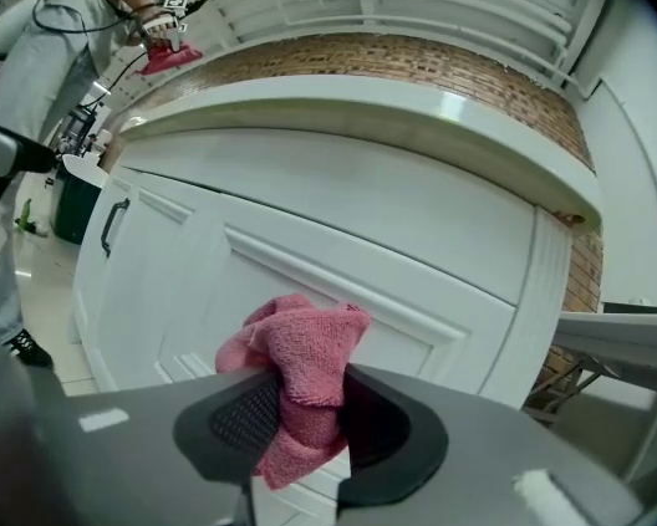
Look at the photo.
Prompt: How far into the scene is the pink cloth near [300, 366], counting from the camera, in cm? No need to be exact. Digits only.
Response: 8

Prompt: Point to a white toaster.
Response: No white toaster in view.

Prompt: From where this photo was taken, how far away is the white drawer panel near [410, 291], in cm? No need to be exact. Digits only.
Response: 13

